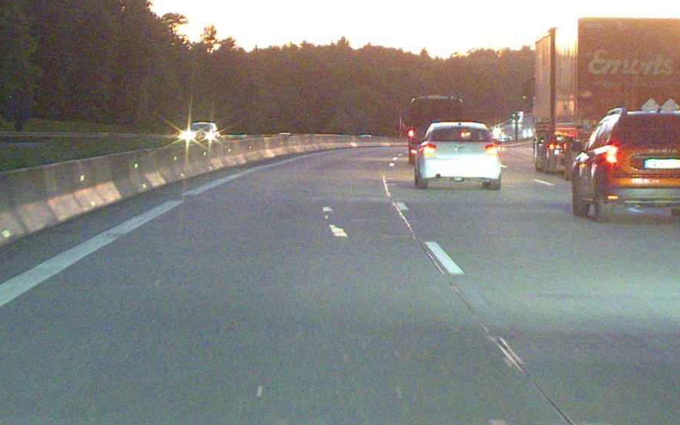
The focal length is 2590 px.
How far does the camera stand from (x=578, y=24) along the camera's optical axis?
69.2 meters

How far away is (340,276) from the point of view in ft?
73.5

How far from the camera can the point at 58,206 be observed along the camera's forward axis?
108 ft

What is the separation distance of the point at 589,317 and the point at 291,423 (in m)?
6.75

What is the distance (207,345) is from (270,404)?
309 centimetres

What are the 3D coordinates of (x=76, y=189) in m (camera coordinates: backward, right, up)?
(-35.80, -3.64, 0.32)

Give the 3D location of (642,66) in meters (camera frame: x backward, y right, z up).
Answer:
(-60.42, 7.05, 3.39)

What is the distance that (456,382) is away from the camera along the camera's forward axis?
13.9m

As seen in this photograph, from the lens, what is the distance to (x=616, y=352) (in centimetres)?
1570

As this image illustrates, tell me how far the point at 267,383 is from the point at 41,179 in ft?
61.8

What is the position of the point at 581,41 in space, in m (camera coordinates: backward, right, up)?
(-69.14, 6.43, 4.54)

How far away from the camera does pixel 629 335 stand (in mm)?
16878

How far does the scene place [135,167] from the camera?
4578cm

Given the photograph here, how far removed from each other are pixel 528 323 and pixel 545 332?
85cm

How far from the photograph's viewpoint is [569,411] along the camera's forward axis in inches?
497

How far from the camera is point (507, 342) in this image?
16.3m

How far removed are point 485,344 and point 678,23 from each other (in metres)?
45.1
